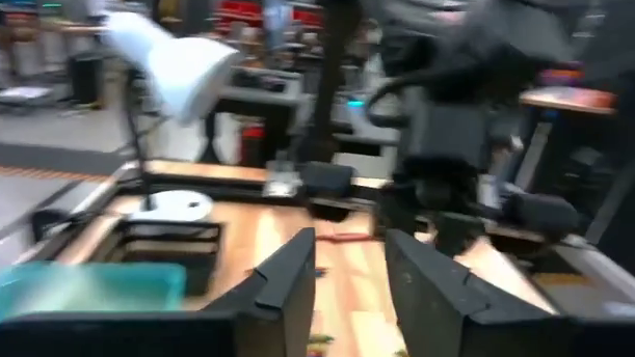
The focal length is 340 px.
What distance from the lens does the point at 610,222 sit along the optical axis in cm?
217.3

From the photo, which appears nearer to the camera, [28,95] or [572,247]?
[572,247]

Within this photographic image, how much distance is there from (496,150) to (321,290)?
0.34 m

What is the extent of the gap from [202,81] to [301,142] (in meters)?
0.24

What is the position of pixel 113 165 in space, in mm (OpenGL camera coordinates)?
(-1599, 102, -2651)

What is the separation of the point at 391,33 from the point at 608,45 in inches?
103.51

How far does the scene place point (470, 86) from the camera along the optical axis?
0.736ft

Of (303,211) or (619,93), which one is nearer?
(303,211)

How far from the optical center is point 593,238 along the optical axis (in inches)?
90.16

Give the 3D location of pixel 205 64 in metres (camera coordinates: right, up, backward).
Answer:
(-0.141, 0.143, -0.426)

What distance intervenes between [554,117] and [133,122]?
280.7 centimetres

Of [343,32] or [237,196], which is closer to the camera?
[343,32]

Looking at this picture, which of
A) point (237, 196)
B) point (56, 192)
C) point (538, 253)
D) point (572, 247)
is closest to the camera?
point (538, 253)

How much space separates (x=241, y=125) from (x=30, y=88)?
258.4cm

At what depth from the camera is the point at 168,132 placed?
10.956ft

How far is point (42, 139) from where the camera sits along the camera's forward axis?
9.443 feet

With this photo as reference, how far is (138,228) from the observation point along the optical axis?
490 mm

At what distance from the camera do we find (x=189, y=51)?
432mm

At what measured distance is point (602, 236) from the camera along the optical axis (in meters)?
2.23

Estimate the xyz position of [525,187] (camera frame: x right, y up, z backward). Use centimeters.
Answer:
(167.4, -7.1, -266.6)

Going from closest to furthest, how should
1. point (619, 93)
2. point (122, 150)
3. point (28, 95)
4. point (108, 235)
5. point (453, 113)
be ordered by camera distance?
point (453, 113), point (108, 235), point (619, 93), point (122, 150), point (28, 95)

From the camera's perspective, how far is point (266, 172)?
0.81 m

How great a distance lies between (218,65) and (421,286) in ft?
1.42
